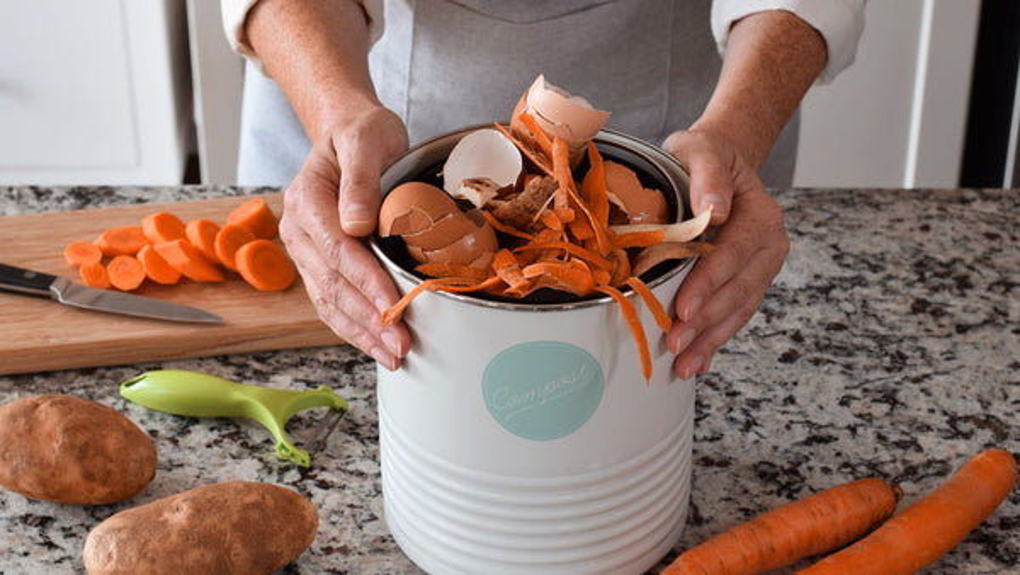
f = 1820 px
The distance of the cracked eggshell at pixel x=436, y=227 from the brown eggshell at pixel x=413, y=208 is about 0.6 inches.
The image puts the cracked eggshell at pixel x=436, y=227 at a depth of 35.2 inches.
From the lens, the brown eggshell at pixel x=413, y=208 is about 35.4 inches away.
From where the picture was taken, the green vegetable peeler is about 44.0 inches away.
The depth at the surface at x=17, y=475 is 40.3 inches.
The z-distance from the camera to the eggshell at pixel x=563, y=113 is 36.3 inches.
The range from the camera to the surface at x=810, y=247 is 52.9 inches.
